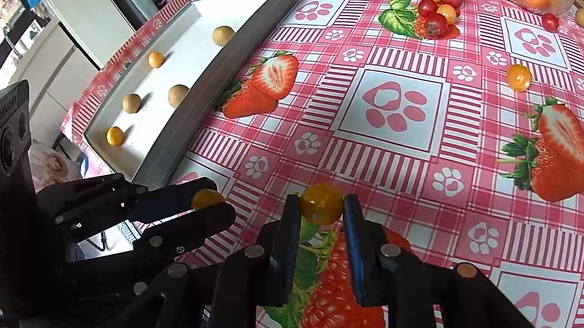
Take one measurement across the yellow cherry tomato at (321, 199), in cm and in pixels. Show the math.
True size ≈ 2.0 cm
Edges: (321, 183), (321, 225)
Size in the image = 225 − 183 = 42 px
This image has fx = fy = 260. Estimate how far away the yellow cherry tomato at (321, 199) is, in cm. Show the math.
Depth = focal length × true size ÷ size in the image = 260 × 2.0 ÷ 42 = 12.4 cm
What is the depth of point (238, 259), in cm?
7.4
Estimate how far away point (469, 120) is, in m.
0.153
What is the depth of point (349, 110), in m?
0.184
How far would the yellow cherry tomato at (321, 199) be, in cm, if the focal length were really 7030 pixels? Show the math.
Depth = focal length × true size ÷ size in the image = 7030 × 2.0 ÷ 42 = 334.8 cm
